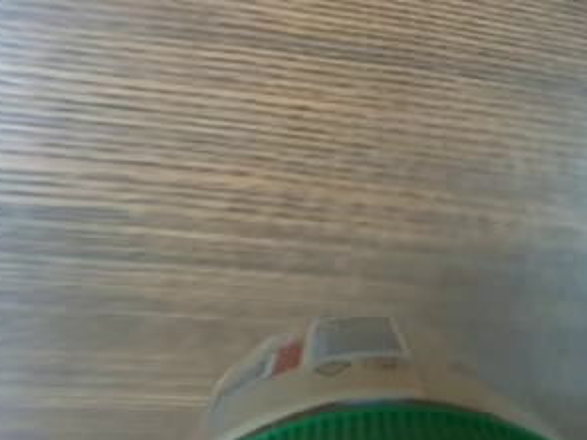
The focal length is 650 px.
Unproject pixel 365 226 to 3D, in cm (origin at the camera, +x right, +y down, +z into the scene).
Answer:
(2.4, 0.2, 21.0)

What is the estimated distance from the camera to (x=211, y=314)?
0.21 meters

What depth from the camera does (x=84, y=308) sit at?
21.1cm

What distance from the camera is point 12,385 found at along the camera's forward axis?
0.21m

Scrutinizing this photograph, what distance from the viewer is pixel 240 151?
0.668ft

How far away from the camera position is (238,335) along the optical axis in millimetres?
215

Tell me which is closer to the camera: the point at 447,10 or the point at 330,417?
the point at 330,417

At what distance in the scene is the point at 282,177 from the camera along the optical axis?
0.674 ft

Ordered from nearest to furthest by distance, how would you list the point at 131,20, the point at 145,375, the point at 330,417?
1. the point at 330,417
2. the point at 131,20
3. the point at 145,375

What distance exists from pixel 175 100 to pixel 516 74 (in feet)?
0.35

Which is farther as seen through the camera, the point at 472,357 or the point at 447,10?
the point at 472,357

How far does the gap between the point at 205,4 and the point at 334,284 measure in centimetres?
9.3

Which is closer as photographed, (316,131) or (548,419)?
(316,131)

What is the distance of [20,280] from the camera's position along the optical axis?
0.21 meters

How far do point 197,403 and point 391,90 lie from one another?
0.12 meters

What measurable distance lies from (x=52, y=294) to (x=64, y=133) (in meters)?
0.05

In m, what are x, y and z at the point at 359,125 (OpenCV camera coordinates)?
(0.021, -0.029, 0.204)

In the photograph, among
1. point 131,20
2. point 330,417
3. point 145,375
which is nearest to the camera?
point 330,417

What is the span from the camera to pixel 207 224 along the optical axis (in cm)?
20.8

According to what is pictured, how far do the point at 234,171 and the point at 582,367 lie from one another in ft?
0.47

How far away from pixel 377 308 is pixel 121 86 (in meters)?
0.10

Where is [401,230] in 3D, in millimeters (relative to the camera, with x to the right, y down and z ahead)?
(36, 4, 211)

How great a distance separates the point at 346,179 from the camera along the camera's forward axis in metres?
0.21
